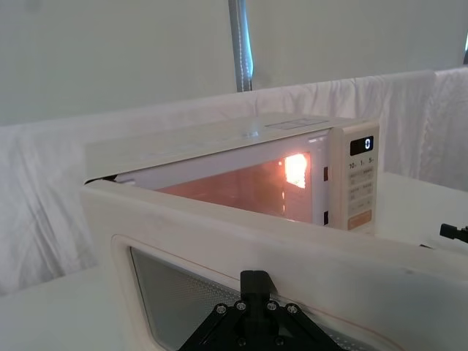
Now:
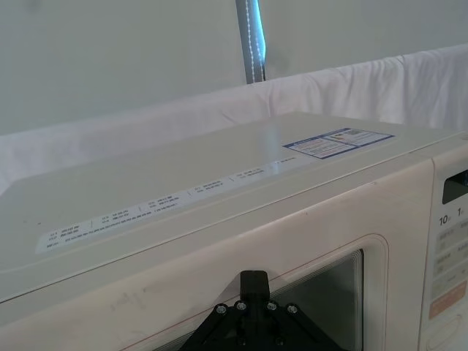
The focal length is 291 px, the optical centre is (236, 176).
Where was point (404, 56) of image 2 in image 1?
[355, 79]
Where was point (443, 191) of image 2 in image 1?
[350, 148]
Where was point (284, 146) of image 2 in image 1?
[265, 126]
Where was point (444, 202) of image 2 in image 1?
[351, 155]
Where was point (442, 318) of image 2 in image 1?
[357, 232]
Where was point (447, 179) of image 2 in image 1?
[352, 141]
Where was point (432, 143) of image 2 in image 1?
[346, 123]
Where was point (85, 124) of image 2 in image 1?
[123, 113]
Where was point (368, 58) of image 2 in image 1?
[333, 79]
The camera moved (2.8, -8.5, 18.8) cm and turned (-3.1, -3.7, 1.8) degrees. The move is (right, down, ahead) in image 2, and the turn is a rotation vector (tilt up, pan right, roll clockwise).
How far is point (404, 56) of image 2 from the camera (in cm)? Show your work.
Same point in image 1: (355, 79)
Lens distortion: small
Corrected for the turn = (355, 79) rotated by (3.1, 3.7, -1.8) degrees = (377, 54)
Parallax in x = 377 - 404 = -27 px
Pixels from centre = 377 - 236 = 141 px
Depth = (focal length * move right - pixels from centre * move ahead) / parallax = (291 * 2.8 - 141 * 18.8) / (-27) = (814.8 - 2650.8) / (-27) = -1836 / (-27) = 68.0 cm
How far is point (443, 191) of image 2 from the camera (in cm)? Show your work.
Same point in image 1: (350, 148)
Lens distortion: small
Corrected for the turn = (350, 148) rotated by (3.1, 3.7, -1.8) degrees = (372, 127)
Parallax in x = 372 - 443 = -71 px
Pixels from centre = 372 - 236 = 136 px
Depth = (focal length * move right - pixels from centre * move ahead) / parallax = (291 * 2.8 - 136 * 18.8) / (-71) = (814.8 - 2556.8) / (-71) = -1742 / (-71) = 24.5 cm
